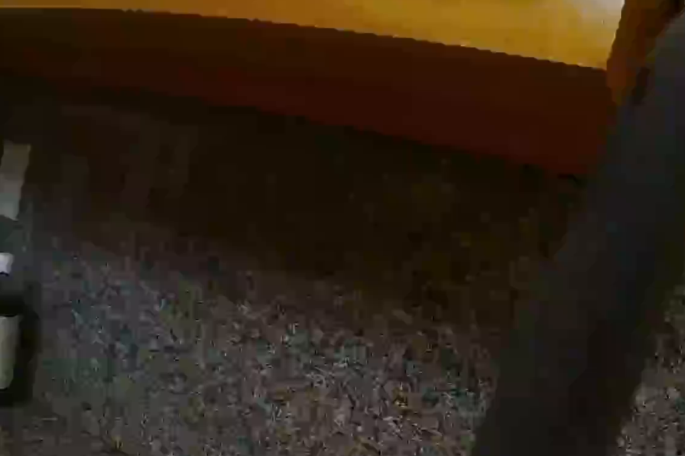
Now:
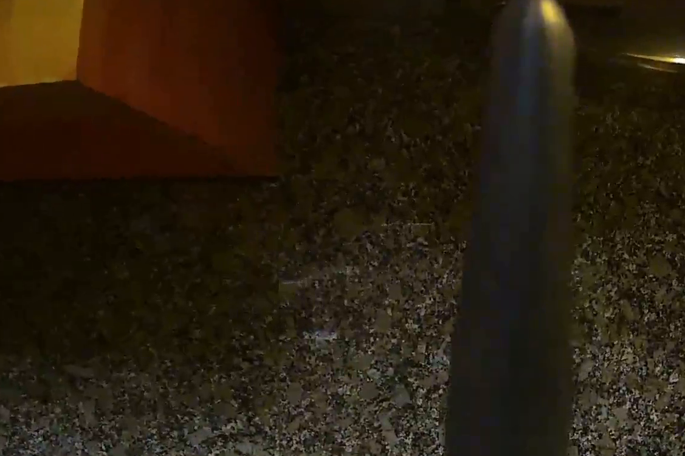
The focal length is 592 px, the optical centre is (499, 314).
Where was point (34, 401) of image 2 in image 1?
[350, 330]
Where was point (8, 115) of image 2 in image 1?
[488, 81]
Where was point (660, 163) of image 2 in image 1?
out of view
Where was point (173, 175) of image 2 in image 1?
[539, 166]
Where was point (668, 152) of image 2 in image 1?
out of view
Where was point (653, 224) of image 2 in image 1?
out of view
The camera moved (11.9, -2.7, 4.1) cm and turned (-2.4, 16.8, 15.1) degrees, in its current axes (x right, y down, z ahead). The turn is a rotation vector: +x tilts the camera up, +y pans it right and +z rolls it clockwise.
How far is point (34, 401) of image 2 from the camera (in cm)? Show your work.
Same point in image 1: (350, 330)
Lens distortion: too large to triangulate
Depth ~ 51.3 cm
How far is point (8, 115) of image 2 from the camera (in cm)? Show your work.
Same point in image 1: (488, 81)
Lens distortion: too large to triangulate
Depth ~ 27.4 cm
